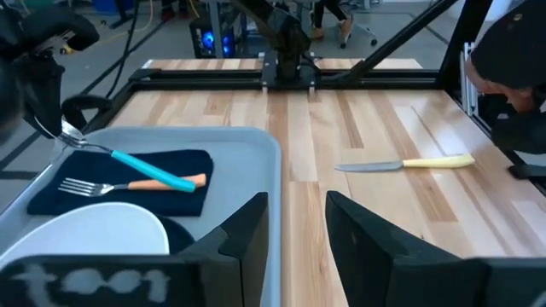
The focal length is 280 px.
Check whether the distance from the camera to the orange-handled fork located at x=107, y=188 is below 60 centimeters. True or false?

True

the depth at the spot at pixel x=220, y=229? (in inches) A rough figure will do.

3

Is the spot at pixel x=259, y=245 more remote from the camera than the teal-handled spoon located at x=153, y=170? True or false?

False

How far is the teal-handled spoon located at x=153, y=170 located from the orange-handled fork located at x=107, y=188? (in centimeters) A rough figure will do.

8

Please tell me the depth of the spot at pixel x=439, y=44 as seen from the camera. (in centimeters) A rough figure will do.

292

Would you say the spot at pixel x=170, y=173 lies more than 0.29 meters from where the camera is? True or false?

True

